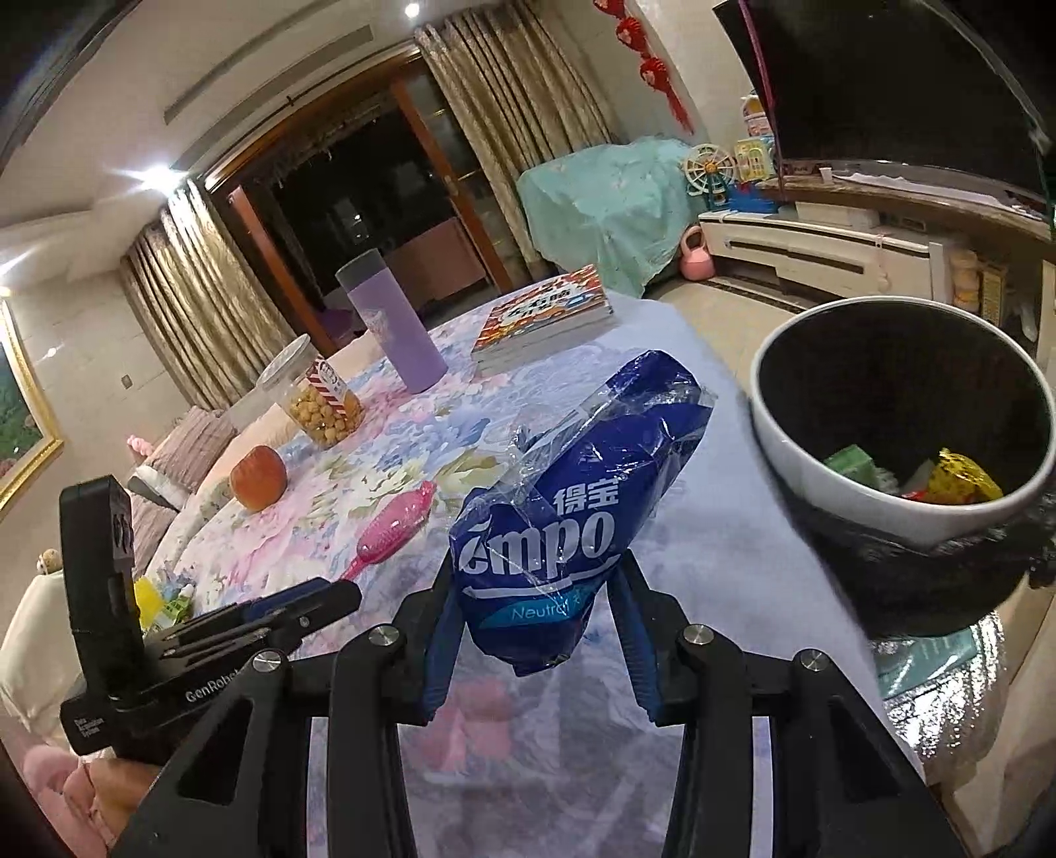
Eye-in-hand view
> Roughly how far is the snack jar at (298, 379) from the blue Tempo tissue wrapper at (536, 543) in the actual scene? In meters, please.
0.50m.
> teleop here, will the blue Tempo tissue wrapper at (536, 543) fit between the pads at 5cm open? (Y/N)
Y.
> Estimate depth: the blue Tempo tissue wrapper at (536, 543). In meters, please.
0.10m.
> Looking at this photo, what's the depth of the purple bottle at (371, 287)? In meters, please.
0.44m.
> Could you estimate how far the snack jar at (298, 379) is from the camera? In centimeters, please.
47cm.
